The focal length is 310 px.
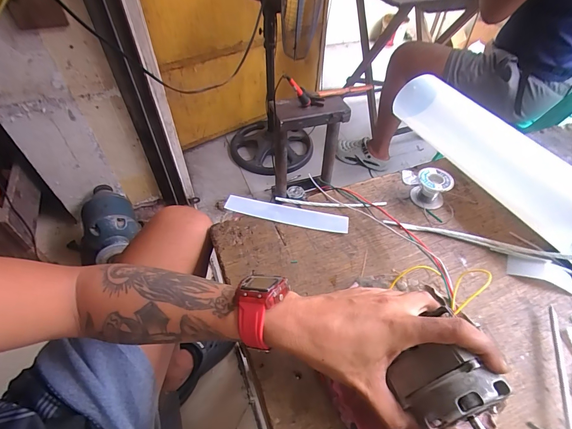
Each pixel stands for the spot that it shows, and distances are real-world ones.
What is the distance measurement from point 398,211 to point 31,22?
0.869 m

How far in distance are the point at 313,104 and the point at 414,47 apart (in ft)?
1.306

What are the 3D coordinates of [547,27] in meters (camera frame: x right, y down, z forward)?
(0.758, -0.542, 0.894)

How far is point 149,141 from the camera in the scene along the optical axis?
99.2 cm

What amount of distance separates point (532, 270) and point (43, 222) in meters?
1.343

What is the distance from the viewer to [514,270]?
405 mm

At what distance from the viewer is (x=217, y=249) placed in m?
0.419

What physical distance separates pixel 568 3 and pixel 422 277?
971 mm

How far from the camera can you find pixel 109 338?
0.307 metres

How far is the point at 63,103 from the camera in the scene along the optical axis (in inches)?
31.64

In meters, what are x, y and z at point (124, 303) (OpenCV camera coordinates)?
(-0.152, 0.083, 0.290)

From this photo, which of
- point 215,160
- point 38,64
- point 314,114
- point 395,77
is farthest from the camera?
point 215,160

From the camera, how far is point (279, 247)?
426mm

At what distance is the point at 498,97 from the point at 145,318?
1178mm

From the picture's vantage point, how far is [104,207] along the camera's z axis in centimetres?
85.8

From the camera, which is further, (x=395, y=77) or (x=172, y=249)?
(x=395, y=77)

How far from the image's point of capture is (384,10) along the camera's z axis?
1.908m

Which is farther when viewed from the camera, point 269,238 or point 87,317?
point 269,238

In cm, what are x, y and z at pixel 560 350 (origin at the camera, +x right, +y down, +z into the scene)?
(30.3, 15.0, 34.0)

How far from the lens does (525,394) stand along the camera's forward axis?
0.313m

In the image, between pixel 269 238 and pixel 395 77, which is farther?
pixel 395 77

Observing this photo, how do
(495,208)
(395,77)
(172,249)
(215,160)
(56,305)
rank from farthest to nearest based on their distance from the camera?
(215,160) → (395,77) → (495,208) → (172,249) → (56,305)

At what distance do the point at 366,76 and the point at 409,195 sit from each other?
1.232 m
